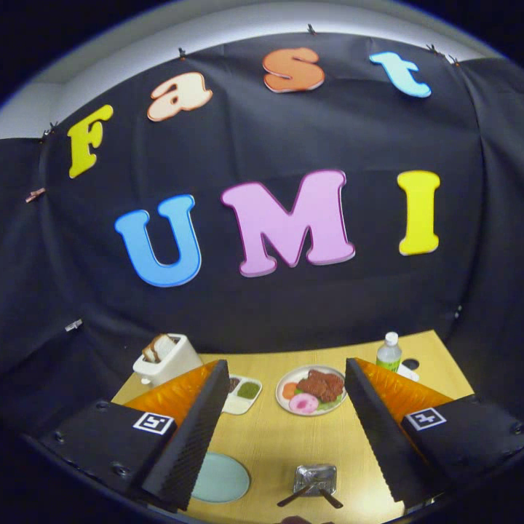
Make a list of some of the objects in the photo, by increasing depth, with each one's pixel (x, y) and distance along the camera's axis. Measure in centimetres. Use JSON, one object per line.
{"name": "clear plastic bottle", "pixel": [389, 354], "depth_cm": 50.5}
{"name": "white toaster", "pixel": [177, 359], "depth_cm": 65.0}
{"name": "pink letter M", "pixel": [316, 207], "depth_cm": 67.7}
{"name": "blue letter U", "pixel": [131, 225], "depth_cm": 68.3}

